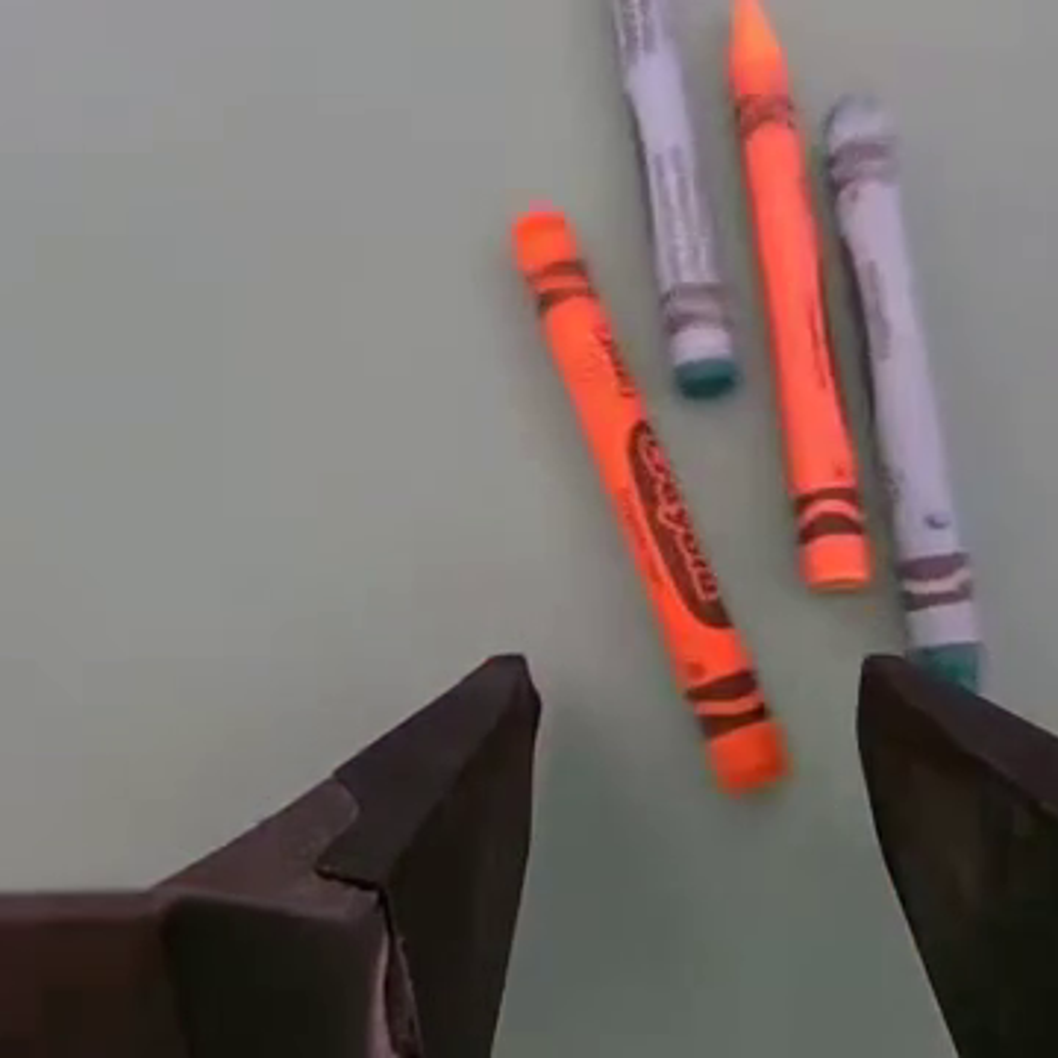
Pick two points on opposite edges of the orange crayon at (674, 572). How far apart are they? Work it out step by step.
True size ≈ 8.2 cm
Edge pixels: (528, 213), (762, 788)
Size in the image = √((762 − 528)² + (788 − 213)²) = 621 px
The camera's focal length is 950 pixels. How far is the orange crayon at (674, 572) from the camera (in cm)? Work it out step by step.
Depth = focal length × true size / size in the image = 950 × 8.2 / 621 = 12.5 cm
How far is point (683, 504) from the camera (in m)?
0.123
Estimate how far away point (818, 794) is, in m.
0.121
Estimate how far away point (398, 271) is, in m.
0.135
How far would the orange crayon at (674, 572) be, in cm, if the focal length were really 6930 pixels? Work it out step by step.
Depth = focal length × true size / size in the image = 6930 × 8.2 / 621 = 91.5 cm
